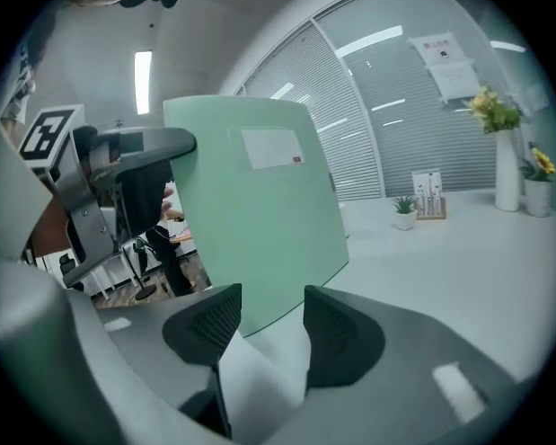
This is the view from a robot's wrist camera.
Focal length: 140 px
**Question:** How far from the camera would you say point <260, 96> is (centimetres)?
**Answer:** 111.7 cm

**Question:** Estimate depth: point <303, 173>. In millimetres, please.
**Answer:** 191 mm

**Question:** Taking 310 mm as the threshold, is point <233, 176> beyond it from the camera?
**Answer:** nope

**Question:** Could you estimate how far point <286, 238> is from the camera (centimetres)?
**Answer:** 17.7 cm

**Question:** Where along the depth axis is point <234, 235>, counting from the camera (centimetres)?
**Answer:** 14.4 cm

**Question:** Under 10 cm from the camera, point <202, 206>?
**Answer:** nope

